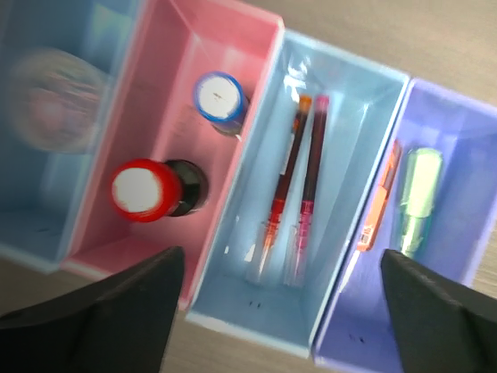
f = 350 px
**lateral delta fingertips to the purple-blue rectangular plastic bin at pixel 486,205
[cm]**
right: 12.1

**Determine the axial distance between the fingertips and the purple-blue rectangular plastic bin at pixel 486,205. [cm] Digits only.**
5.4

